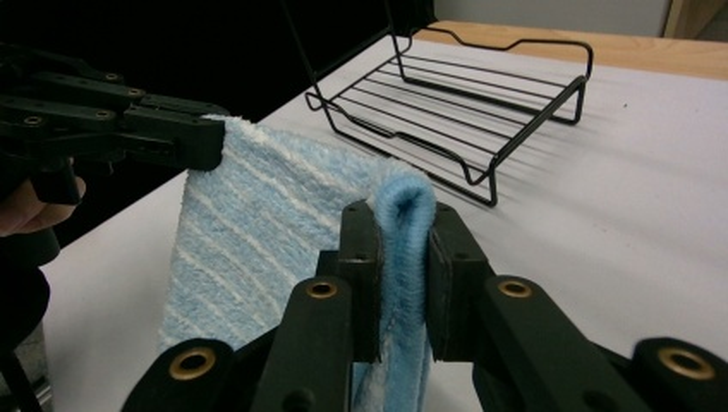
Which one's nearer, the surface at (323, 297) or the surface at (191, 193)?
The surface at (323, 297)
The surface at (133, 260) vs the surface at (105, 359), which is nearer the lens?
The surface at (105, 359)
For this image, determine the depth of the surface at (461, 347). Use centimetres.
8 cm
closest to cam between the surface at (198, 170) and the surface at (526, 127)?
The surface at (198, 170)
Estimate the true distance between the surface at (105, 359) and the surface at (323, 297). Use centimetres.
29 cm
Taking depth into account, what's the distance between the surface at (461, 347) and the surface at (526, 127)? Use centimetres.
20 cm
